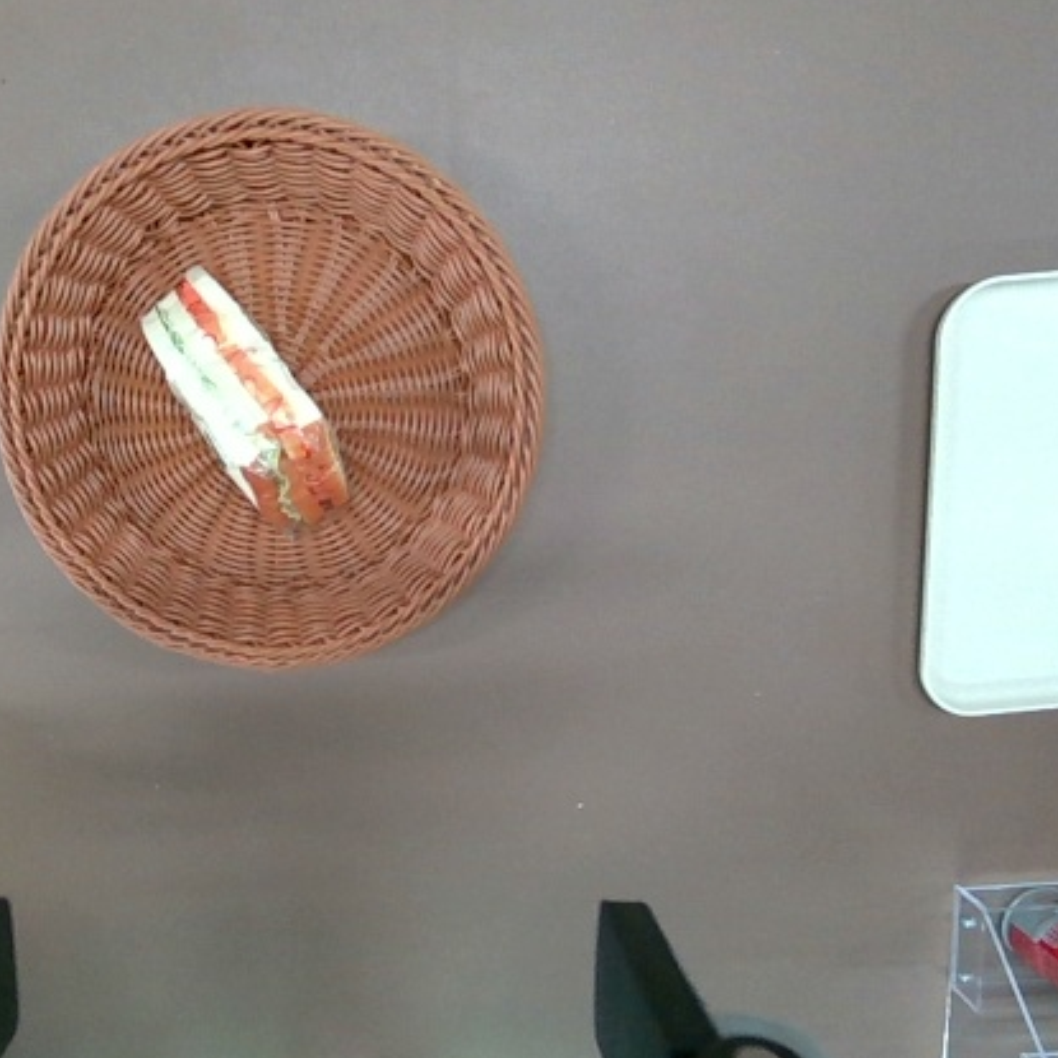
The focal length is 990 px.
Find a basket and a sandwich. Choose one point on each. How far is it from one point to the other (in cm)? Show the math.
Basket: pixel (444, 523), depth: about 57.1 cm
Sandwich: pixel (240, 398), depth: about 47.5 cm
Offset across the image: about 11.6 cm
Depth offset = 57.1 - 47.5 = 9.6 cm
Straight-line distance = sqrt(offset across the image^2 + depth offset^2) = sqrt(11.6^2 + 9.6^2) = 15.1 cm
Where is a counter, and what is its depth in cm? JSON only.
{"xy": [712, 128], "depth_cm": 54.4}
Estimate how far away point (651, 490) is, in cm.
59.4
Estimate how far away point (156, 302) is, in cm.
55.6
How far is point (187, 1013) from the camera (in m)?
0.685
